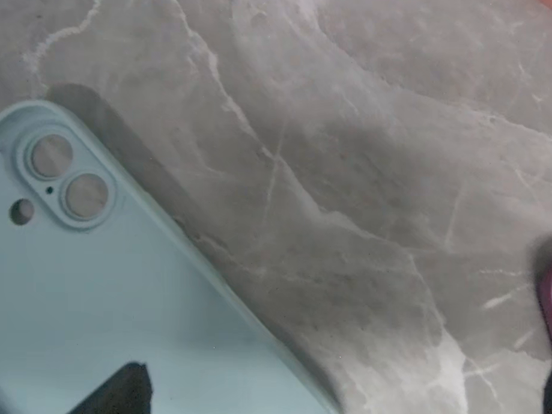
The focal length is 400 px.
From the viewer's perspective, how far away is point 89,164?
15.1 cm

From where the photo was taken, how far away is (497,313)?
0.137 m

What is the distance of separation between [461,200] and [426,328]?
44mm

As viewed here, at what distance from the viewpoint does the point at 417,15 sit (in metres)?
0.147

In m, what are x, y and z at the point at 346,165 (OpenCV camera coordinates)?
(0.026, -0.014, 0.144)

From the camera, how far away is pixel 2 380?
0.484 ft

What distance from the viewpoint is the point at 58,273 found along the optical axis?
5.86 inches

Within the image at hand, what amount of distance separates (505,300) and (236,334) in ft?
0.312

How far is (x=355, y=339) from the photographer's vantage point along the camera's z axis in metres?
0.140

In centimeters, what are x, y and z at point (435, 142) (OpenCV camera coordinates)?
(6.0, -2.3, 14.3)

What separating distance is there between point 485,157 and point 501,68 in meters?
0.036

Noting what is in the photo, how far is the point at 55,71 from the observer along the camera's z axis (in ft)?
0.507

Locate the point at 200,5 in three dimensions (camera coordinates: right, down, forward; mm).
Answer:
(-28, -72, 153)

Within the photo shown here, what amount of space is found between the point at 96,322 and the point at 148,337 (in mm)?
17

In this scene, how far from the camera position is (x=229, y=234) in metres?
0.146

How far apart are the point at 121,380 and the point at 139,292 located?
5.3 cm

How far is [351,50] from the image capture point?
148 mm

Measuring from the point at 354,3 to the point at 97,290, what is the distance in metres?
0.132
